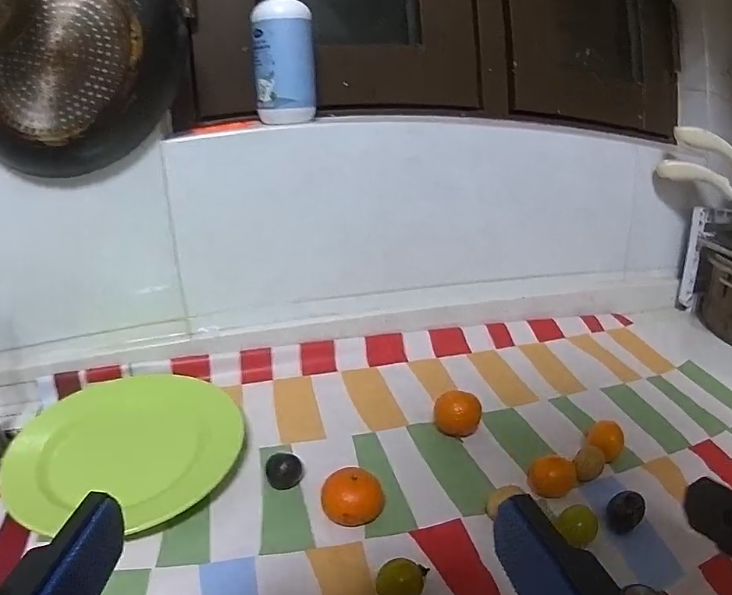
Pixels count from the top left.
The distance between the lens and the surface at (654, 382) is 46.4 centimetres.
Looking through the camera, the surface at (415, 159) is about 49.5 centimetres away.
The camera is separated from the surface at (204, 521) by 29.4 centimetres.
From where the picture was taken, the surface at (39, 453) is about 33.3 centimetres away.
